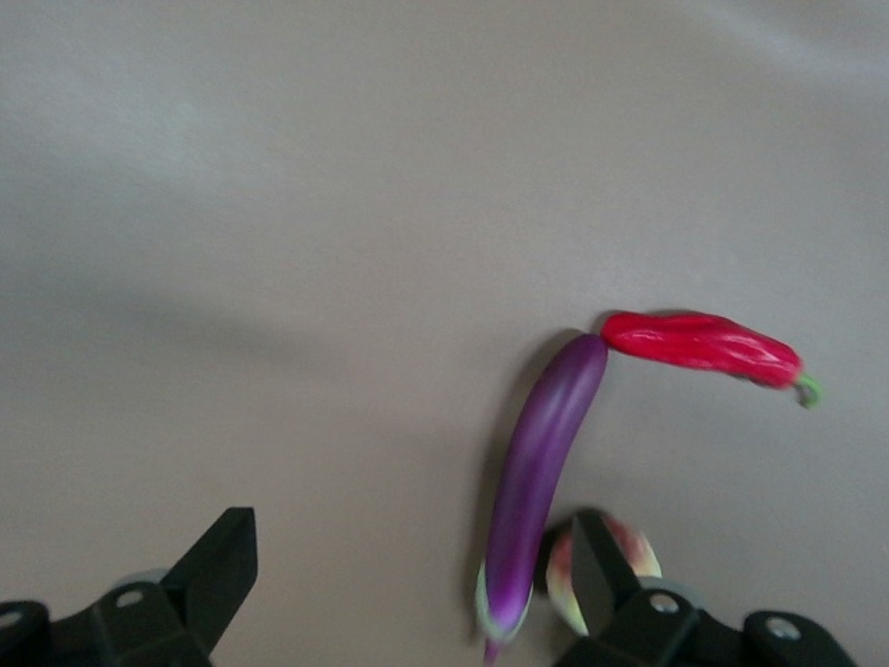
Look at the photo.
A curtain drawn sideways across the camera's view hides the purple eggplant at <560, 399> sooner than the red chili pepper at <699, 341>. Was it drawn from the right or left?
Left.
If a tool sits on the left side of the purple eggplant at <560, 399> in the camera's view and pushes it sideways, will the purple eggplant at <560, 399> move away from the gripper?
Yes.
